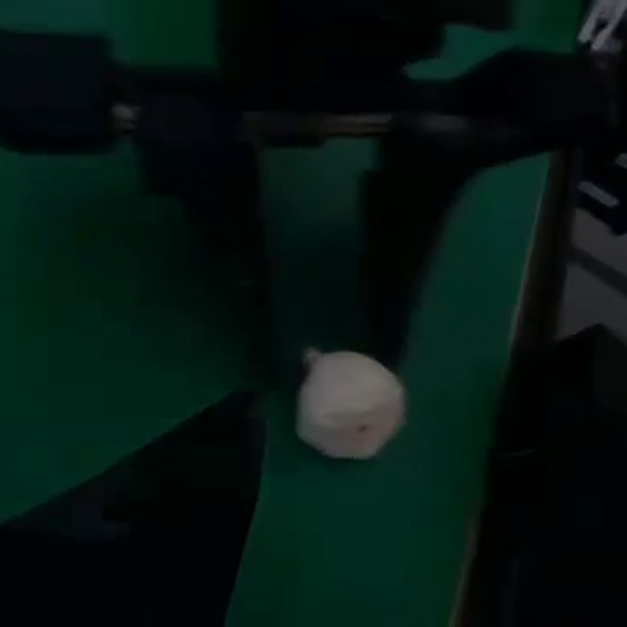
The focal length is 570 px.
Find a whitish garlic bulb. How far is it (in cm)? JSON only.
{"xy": [350, 392], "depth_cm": 17.9}
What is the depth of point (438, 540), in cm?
19.5
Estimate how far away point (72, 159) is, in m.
0.205
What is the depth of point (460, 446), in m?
0.215
